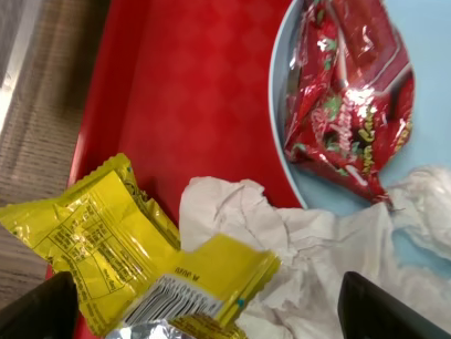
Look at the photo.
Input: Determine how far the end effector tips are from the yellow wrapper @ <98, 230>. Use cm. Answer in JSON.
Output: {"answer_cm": 6.2}
